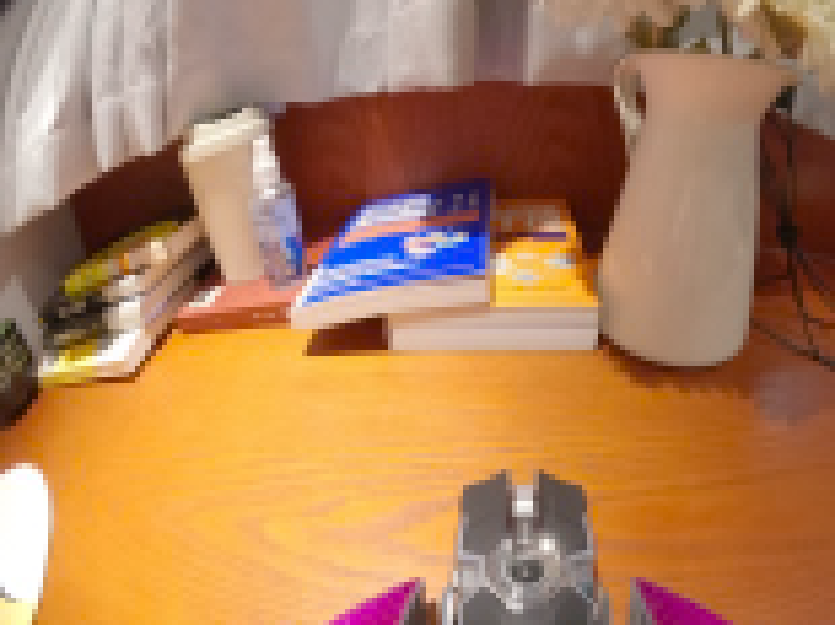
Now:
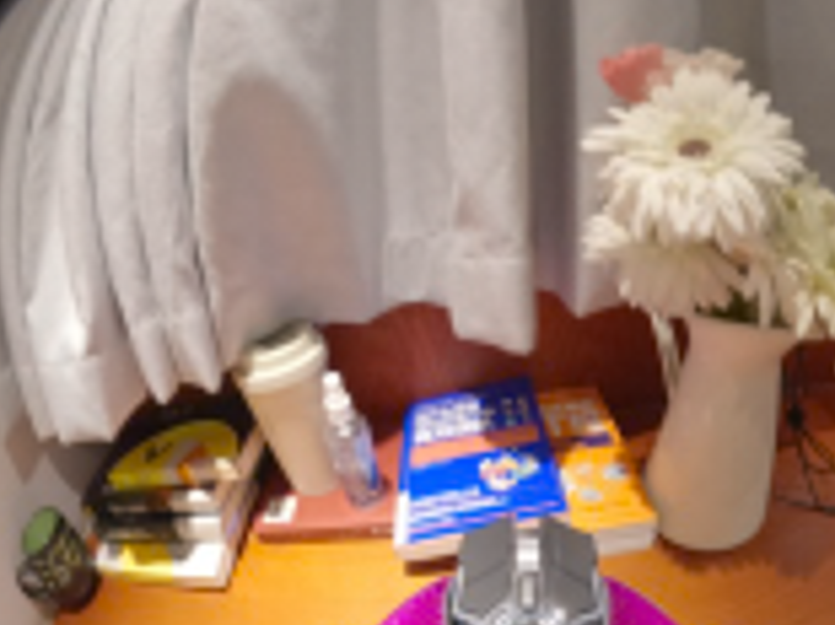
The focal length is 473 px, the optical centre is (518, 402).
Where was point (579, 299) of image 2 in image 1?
[529, 68]
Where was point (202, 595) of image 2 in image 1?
[114, 386]
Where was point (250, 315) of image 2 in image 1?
[201, 90]
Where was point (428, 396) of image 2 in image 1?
[380, 196]
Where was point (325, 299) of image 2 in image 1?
[278, 82]
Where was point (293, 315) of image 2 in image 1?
[246, 98]
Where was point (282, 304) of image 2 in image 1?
[236, 86]
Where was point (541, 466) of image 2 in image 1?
[470, 238]
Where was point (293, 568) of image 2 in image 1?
[202, 352]
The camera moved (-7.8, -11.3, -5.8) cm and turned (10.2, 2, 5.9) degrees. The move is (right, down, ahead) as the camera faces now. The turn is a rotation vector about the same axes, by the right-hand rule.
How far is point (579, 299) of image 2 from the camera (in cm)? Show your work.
Match in image 1: (529, 68)
Lens distortion: too large to triangulate
Depth ~ 39.5 cm
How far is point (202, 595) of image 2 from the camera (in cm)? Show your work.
Match in image 1: (114, 386)
Lens distortion: too large to triangulate
Depth ~ 36.0 cm
